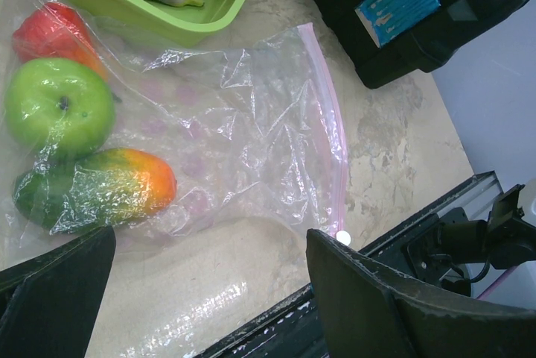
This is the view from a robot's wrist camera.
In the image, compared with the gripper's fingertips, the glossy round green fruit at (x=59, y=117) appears higher.
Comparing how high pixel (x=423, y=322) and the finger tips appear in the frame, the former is lower.
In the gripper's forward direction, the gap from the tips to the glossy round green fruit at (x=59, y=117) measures 9.8 cm.
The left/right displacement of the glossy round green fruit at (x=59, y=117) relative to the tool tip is 10.7 cm to the left.
